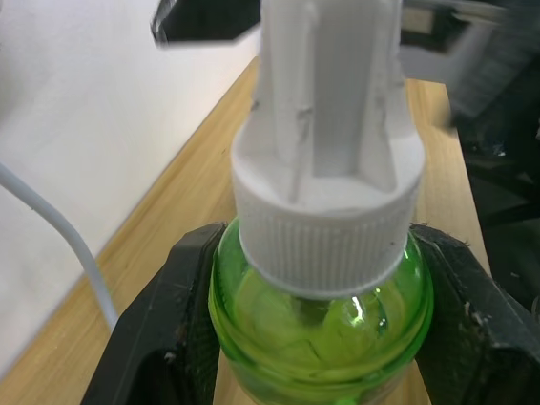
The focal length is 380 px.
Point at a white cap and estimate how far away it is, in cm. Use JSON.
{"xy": [328, 156], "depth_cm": 5.7}
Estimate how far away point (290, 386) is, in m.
0.066
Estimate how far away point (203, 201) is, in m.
0.345
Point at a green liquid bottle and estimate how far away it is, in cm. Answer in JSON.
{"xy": [318, 363], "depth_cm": 6.5}
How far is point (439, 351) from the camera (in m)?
0.069
